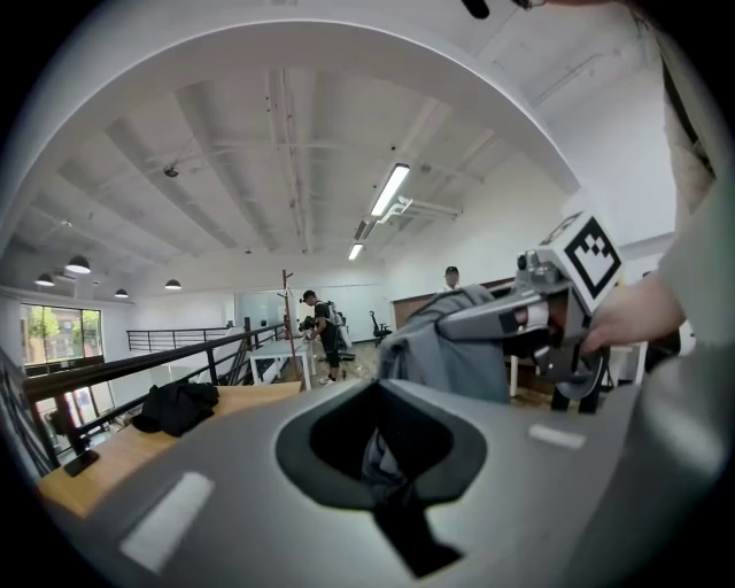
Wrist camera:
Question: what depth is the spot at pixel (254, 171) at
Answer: 232.4 cm.

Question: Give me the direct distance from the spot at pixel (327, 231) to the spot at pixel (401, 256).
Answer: 246.4 cm.

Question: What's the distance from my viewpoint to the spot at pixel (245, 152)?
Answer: 187.4 cm.

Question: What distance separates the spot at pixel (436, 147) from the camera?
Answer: 197.3 cm.

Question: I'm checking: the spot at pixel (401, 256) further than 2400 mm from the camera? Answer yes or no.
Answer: Yes.

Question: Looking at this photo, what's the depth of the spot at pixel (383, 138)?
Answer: 201.9 cm.

